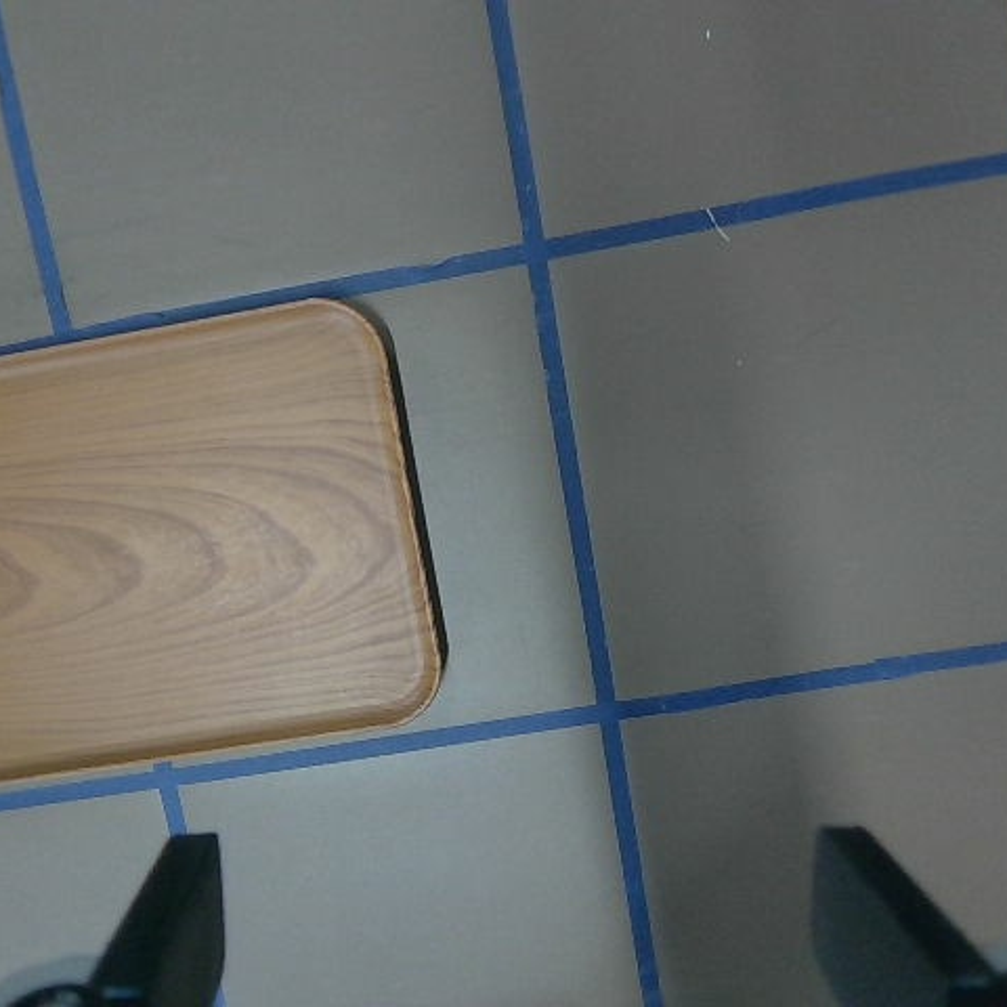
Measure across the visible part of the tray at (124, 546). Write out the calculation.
Actual size ≈ 22.3 cm
Opposite edges: (85, 342), (160, 757)
Size in pixels = sqrt((160 - 85)^2 + (757 - 342)^2) = 422 px
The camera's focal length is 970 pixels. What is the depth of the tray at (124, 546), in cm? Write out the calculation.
Distance from the camera = focal length * actual size / size in pixels = 970 * 22.3 / 422 = 51.3 cm
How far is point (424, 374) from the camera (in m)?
0.49
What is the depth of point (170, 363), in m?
0.49
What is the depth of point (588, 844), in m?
0.52
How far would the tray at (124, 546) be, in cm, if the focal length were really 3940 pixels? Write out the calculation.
Distance from the camera = focal length * actual size / size in pixels = 3940 * 22.3 / 422 = 208.2 cm
